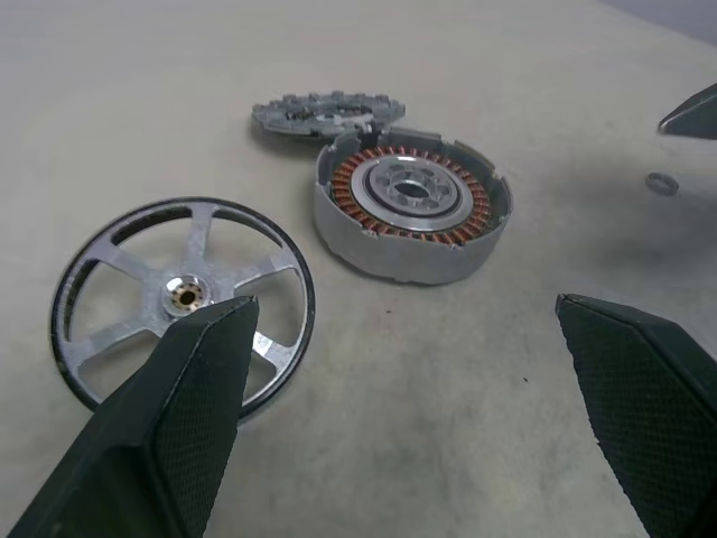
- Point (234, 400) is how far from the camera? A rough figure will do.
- 88 mm.
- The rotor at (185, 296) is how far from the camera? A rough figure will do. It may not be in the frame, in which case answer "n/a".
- 119 mm.
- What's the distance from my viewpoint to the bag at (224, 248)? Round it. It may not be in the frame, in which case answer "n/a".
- n/a
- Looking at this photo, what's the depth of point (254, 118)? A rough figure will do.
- 211 mm.
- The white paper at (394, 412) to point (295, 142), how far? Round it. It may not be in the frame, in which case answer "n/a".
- n/a
